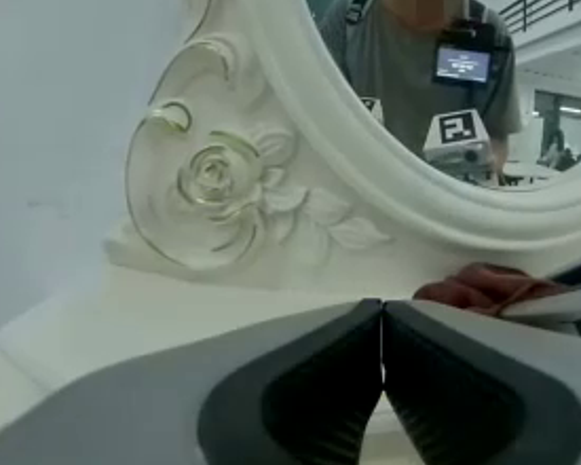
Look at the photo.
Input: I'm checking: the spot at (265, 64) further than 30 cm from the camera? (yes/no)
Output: No
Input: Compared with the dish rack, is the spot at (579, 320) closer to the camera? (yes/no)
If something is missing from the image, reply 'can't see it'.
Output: can't see it
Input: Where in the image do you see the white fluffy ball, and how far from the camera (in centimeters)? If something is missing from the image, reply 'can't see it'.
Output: can't see it
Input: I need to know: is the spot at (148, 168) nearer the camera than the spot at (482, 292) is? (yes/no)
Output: No
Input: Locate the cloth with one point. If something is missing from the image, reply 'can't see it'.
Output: (491, 288)
